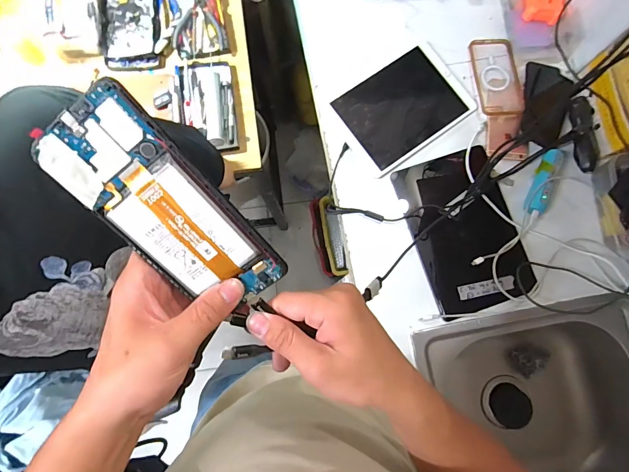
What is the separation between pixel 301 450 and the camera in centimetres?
32.4

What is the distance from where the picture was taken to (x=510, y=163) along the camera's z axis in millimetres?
641

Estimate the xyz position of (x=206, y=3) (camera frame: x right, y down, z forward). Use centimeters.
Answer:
(-21.9, -47.5, 78.3)

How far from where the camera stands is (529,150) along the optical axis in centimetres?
63.8

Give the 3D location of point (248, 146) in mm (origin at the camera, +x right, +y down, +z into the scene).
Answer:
(-130, -181, 762)

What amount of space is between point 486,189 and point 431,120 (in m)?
0.160

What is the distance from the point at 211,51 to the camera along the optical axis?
0.775m

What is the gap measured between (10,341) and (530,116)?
2.814 ft

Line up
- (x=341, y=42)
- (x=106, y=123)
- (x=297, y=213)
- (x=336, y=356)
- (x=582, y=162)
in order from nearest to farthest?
1. (x=106, y=123)
2. (x=336, y=356)
3. (x=582, y=162)
4. (x=341, y=42)
5. (x=297, y=213)

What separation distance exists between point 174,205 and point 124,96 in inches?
2.62

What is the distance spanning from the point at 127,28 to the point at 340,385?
833 millimetres

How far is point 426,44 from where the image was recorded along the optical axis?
676 millimetres

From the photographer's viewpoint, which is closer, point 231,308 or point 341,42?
point 231,308

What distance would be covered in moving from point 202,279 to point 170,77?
648 mm

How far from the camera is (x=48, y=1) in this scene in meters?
0.714

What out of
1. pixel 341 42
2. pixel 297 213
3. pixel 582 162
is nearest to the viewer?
pixel 582 162

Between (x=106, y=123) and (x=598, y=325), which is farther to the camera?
(x=598, y=325)

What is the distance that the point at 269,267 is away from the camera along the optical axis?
0.263m

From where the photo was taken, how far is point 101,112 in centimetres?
21.9

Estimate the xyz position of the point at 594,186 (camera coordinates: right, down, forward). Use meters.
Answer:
(0.489, -0.086, 0.607)

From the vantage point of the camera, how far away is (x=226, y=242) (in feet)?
0.830

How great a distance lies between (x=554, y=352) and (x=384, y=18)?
2.412ft

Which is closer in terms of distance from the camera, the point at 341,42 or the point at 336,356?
the point at 336,356
